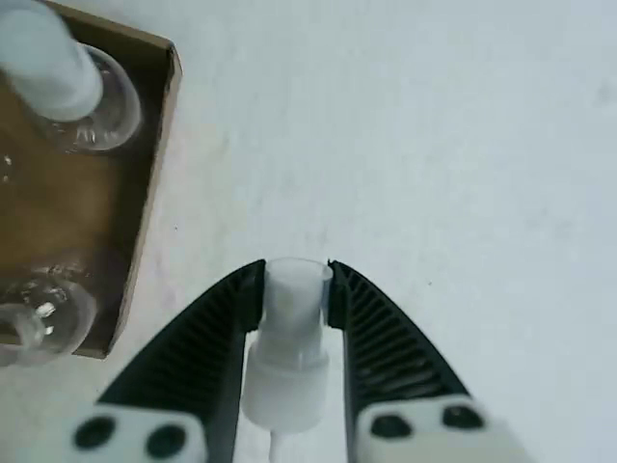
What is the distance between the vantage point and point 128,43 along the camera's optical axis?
208 mm

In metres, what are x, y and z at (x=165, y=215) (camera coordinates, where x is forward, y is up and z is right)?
(0.256, 0.010, -0.089)

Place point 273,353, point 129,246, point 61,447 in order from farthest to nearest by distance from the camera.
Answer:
point 129,246 → point 273,353 → point 61,447

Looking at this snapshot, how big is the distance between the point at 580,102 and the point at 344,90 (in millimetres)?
169

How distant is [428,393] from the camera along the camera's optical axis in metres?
0.089

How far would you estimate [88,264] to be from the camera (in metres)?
0.246

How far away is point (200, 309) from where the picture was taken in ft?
0.372

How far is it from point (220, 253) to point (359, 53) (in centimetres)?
15.1

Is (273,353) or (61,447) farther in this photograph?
(273,353)

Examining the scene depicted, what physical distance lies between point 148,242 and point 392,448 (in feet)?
0.700

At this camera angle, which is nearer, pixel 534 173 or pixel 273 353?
pixel 273 353

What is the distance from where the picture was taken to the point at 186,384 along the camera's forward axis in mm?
90

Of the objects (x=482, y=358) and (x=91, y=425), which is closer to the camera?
(x=91, y=425)

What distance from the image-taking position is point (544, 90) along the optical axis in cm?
29.7

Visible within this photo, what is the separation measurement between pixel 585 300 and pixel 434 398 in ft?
0.930

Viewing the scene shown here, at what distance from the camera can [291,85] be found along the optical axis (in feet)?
0.877

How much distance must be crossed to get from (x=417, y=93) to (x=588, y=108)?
12.6 cm

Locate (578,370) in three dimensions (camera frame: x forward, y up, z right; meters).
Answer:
(0.315, -0.100, 0.189)

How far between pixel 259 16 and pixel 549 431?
0.342 metres

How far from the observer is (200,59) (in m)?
0.257

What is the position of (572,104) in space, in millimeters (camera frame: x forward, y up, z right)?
(302, 88, 176)

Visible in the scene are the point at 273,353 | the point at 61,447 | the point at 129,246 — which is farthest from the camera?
the point at 129,246

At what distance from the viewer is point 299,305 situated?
131 millimetres
